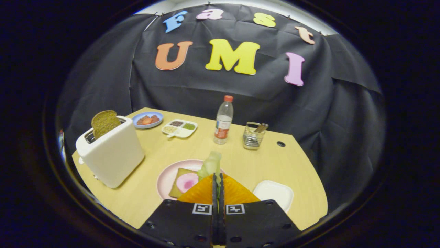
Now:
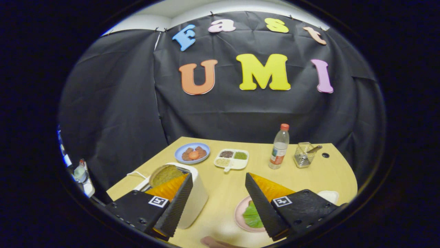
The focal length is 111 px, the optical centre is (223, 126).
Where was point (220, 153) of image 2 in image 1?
[171, 122]
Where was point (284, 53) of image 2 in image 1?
[258, 43]
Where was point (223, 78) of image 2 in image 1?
[193, 58]
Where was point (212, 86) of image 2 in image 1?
[181, 64]
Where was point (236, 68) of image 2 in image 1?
[207, 50]
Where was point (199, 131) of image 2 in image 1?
[161, 103]
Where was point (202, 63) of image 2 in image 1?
[178, 43]
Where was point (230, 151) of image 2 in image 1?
[181, 121]
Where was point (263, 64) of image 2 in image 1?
[233, 49]
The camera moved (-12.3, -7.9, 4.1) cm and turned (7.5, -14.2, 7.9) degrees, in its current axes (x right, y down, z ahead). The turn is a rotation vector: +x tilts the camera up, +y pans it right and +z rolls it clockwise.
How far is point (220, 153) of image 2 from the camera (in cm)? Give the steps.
In image 1: (171, 122)
Lens distortion: too large to triangulate
Depth by eye: about 58.0 cm
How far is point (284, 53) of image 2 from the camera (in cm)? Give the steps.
In image 1: (258, 43)
Lens distortion: too large to triangulate
Depth by eye: about 52.7 cm
